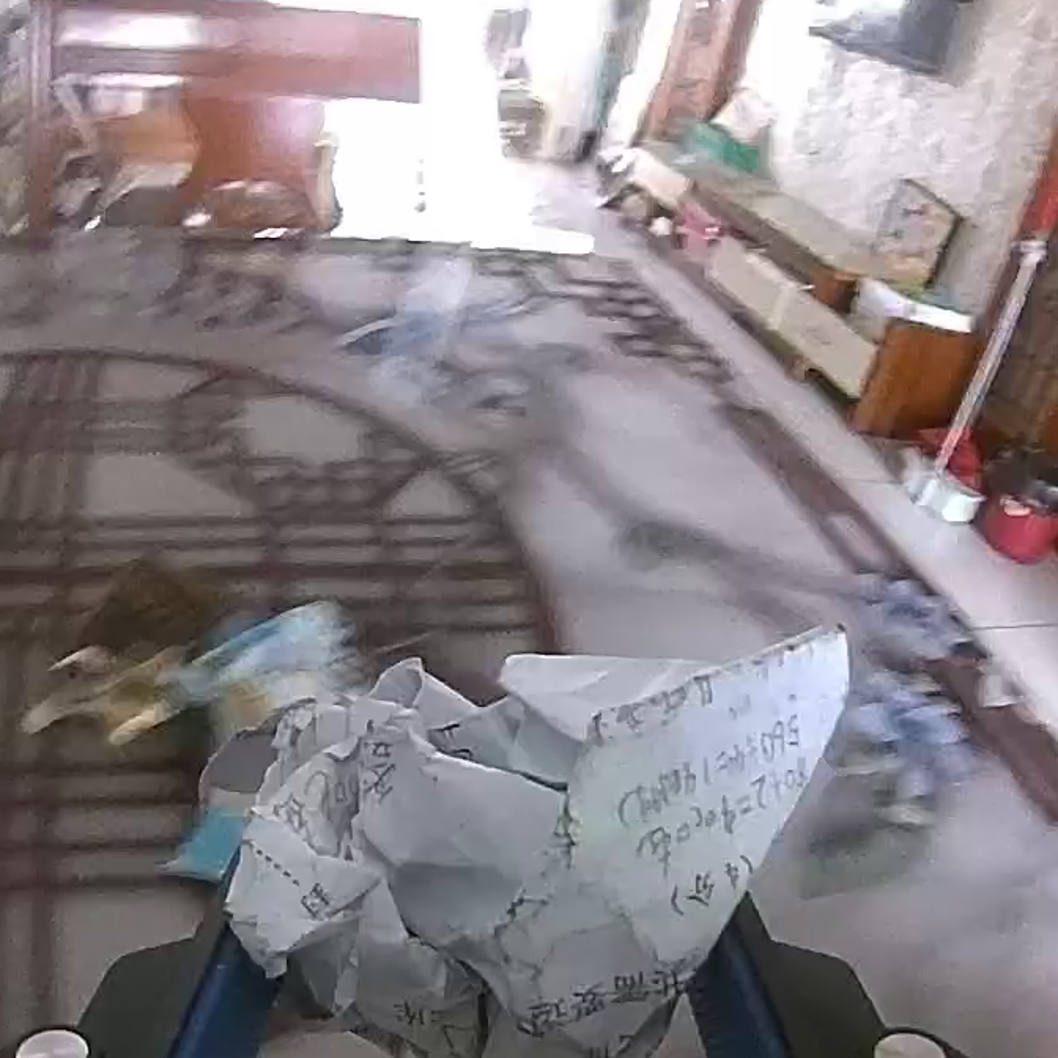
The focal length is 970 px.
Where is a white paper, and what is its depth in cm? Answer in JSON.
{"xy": [503, 891], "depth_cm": 9.5}
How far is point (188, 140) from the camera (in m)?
0.70
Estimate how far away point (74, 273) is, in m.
0.60
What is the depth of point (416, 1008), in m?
0.10
